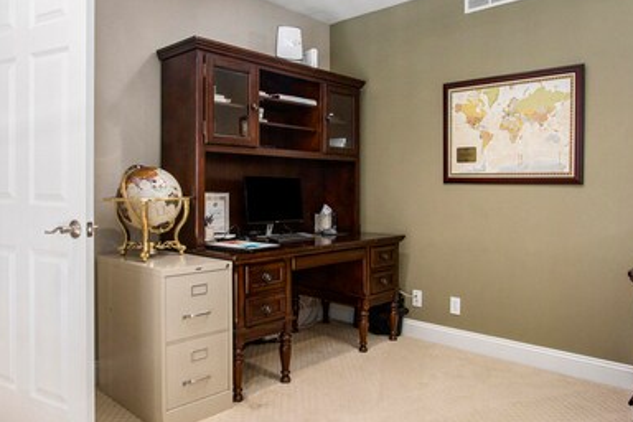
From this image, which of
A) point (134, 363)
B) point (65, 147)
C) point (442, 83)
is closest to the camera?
point (65, 147)

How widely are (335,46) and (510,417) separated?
310 cm

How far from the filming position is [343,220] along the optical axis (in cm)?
401

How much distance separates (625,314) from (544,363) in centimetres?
57

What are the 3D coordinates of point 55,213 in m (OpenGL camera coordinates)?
(-1.07, -0.01, -2.01)

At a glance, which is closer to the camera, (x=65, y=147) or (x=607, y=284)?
(x=65, y=147)

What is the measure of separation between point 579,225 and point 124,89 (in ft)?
9.36

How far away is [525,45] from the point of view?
3141mm

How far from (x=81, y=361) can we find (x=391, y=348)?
2163mm

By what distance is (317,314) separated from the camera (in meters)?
4.18

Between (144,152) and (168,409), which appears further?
(144,152)

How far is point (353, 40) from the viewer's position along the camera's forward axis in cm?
407

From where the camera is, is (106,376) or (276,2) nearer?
(106,376)

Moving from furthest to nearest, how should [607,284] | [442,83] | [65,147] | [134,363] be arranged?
[442,83], [607,284], [134,363], [65,147]

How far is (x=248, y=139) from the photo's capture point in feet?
10.2

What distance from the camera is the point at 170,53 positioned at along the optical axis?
297 cm

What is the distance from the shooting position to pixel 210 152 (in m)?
3.07

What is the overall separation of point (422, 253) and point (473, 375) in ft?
3.19

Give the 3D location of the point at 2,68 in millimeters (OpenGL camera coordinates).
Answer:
(-1418, 645, -2188)

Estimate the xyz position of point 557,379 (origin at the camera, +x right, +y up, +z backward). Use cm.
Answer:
(143, -100, -296)

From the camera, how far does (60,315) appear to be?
2.03m

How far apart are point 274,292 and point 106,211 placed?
1095 mm

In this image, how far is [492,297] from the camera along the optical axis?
132 inches
